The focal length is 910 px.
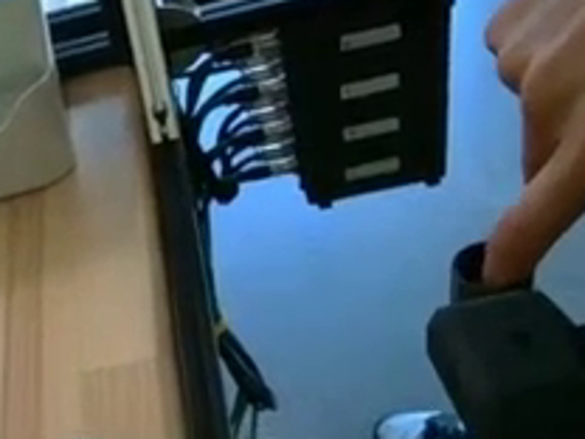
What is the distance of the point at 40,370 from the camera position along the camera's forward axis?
1.646ft

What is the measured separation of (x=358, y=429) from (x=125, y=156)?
3.129 ft

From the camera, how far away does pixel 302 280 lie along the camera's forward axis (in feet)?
5.669

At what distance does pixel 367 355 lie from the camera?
5.210 ft

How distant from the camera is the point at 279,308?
168.5cm

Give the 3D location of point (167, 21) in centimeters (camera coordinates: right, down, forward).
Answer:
(-9.5, -14.7, 69.4)

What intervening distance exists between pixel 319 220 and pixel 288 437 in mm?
504

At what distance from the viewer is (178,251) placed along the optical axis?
56.2 cm

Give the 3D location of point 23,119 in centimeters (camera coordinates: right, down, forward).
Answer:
(-17.2, -6.5, 57.5)

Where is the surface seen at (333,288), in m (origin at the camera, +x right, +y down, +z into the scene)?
(0.066, 0.127, 1.710)

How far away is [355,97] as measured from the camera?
76.6cm

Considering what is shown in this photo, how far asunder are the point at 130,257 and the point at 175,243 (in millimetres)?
29

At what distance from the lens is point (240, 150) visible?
31.19 inches

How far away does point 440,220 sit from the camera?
1.817 metres

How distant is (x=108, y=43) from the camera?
0.703 meters
